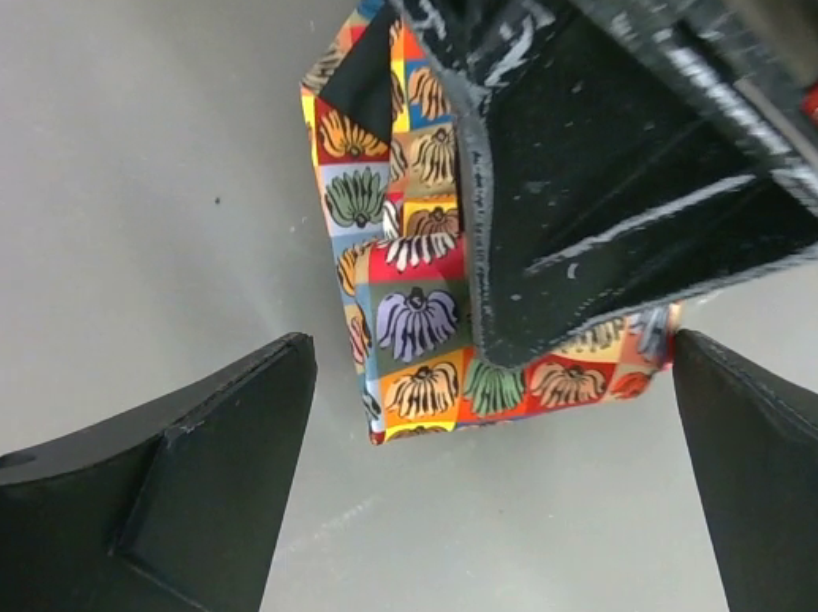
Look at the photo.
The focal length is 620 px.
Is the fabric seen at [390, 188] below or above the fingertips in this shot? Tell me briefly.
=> In the shot, the fabric seen at [390, 188] is above the fingertips.
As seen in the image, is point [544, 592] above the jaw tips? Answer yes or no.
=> No.
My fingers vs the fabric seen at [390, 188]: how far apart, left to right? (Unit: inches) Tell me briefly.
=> Around 1.2 in left.
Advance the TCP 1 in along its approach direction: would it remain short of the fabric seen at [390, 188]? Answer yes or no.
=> yes
